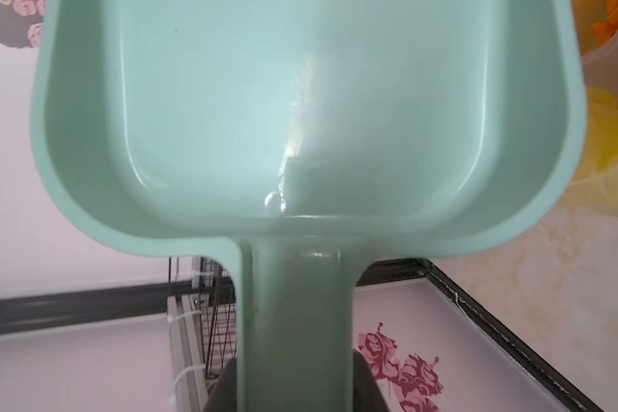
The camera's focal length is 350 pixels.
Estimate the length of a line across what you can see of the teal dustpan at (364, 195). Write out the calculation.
True size ~ 11.7 cm
Endpoints: (50, 195), (560, 195)
Size in the image = 560 - 50 = 510 px
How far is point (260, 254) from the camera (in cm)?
7.7
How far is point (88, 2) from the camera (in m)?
0.11
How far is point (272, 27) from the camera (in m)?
0.12
